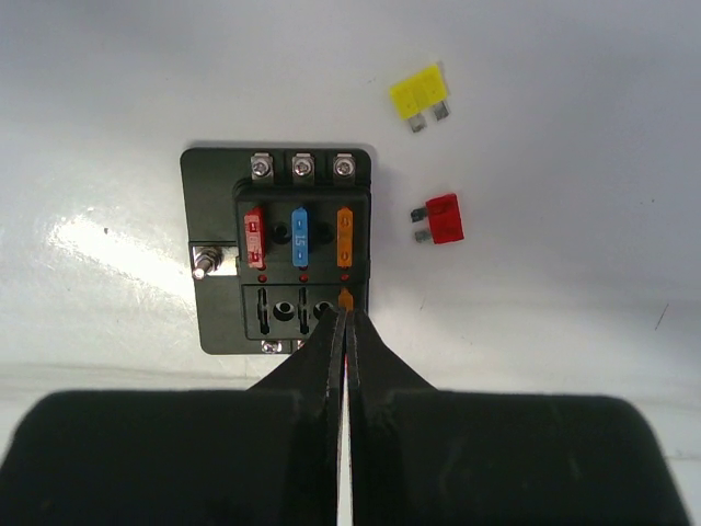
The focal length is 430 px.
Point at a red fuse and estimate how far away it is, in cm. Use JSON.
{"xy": [254, 227], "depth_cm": 14.2}
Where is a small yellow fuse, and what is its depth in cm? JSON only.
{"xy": [424, 90], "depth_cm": 15.5}
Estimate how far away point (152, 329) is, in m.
0.183
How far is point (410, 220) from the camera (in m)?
0.172
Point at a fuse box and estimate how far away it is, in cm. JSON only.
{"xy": [278, 216], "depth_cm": 15.1}
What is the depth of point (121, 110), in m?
0.154
